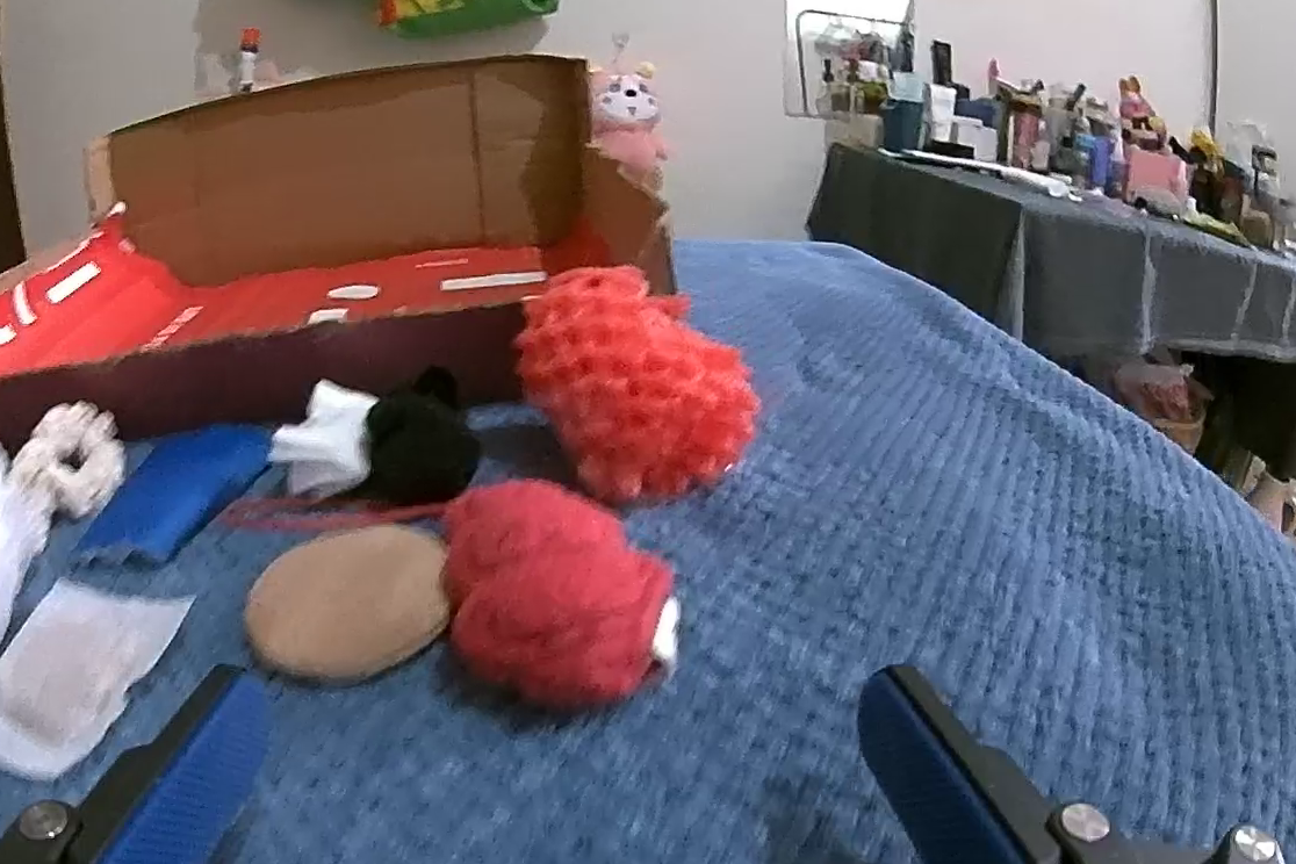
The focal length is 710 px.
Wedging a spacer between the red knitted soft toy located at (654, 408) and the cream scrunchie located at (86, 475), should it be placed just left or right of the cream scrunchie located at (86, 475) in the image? right
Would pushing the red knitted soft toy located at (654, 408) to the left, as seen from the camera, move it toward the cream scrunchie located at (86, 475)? yes
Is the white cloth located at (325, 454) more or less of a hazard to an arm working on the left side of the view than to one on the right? more
